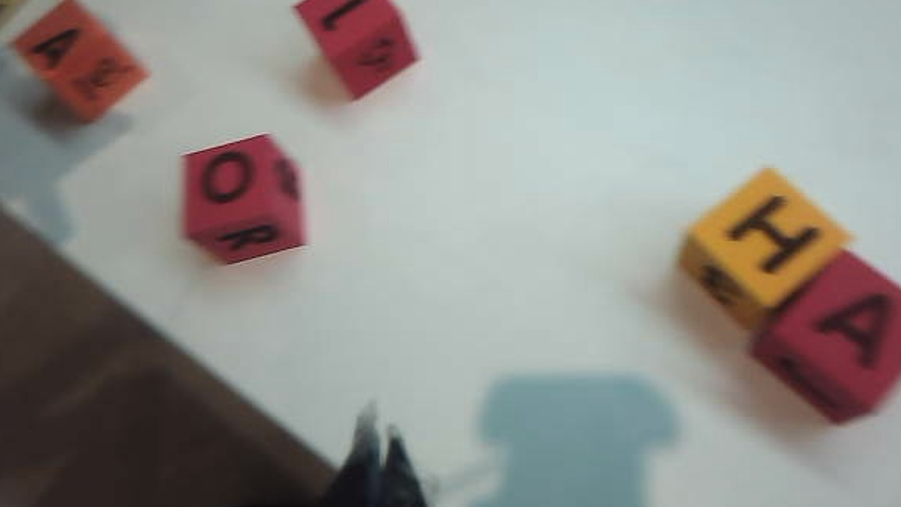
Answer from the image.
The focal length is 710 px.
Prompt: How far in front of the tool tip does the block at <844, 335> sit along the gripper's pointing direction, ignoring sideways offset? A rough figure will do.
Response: 6 in

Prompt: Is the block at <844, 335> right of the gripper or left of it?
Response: right

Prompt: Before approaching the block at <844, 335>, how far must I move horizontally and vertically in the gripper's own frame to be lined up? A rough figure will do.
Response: right by 7 in and down by 5 in

